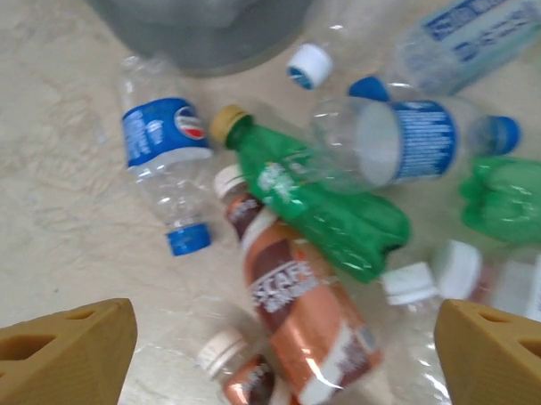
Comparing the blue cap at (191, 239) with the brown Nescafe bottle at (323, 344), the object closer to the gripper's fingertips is the brown Nescafe bottle.
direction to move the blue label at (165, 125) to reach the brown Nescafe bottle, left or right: right
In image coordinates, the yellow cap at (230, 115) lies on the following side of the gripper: left.
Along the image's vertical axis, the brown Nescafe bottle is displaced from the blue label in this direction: down.
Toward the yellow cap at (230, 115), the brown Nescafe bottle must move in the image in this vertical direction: up.
